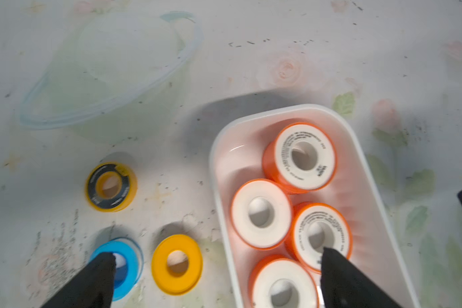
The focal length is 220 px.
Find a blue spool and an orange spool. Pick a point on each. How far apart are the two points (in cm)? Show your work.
Blue spool: at (121, 246), depth ≈ 24.5 cm
Orange spool: at (300, 157), depth ≈ 26.2 cm
Offset in the image plane ≈ 21.9 cm
Depth offset = 26.2 − 24.5 = 1.7 cm
Straight-line distance = √(offset in the image plane² + depth offset²) = √(21.9² + 1.7²) = 22.0 cm
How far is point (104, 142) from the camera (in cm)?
28.9
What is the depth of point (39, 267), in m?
0.250
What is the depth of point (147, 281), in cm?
25.3
